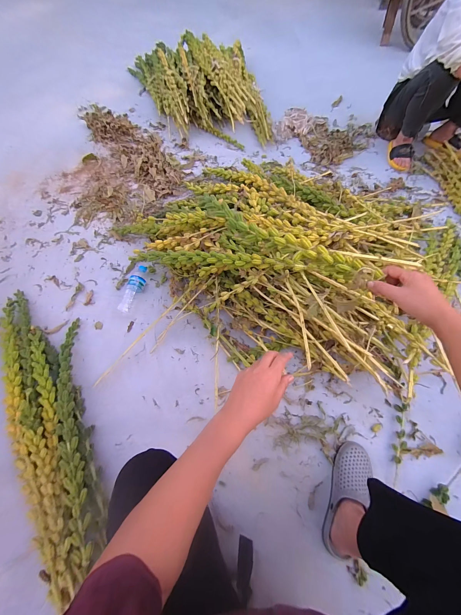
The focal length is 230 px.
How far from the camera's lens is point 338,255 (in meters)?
0.463

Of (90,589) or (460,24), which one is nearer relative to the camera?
(90,589)

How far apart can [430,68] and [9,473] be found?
2.065 metres

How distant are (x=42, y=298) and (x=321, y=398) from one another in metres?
1.114

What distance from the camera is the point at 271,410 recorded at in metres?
0.371

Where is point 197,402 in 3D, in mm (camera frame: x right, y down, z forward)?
(-108, 311, 755)

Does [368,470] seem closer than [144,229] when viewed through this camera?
Yes

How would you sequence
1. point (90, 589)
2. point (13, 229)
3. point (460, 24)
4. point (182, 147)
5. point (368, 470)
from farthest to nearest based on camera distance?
point (182, 147) → point (13, 229) → point (460, 24) → point (368, 470) → point (90, 589)

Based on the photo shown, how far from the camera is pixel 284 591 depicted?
1.795ft

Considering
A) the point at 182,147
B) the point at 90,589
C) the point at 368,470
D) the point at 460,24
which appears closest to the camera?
the point at 90,589

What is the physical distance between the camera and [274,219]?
0.761 m

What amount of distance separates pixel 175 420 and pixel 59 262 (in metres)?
0.845

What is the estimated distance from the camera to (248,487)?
2.134ft

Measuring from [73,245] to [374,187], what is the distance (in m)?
1.479

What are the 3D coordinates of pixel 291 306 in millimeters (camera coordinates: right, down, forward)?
(203, -5, 772)

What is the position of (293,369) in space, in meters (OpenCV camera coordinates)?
(0.218, 0.216, 0.800)

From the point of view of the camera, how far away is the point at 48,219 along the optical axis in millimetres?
1120

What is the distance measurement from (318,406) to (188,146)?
4.932 ft

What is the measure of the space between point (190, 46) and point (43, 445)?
87.20 inches

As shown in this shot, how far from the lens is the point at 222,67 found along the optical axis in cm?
131.4

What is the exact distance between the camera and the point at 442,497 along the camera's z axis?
60.3cm

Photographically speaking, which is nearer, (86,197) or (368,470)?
(368,470)

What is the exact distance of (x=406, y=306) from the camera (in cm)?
39.1
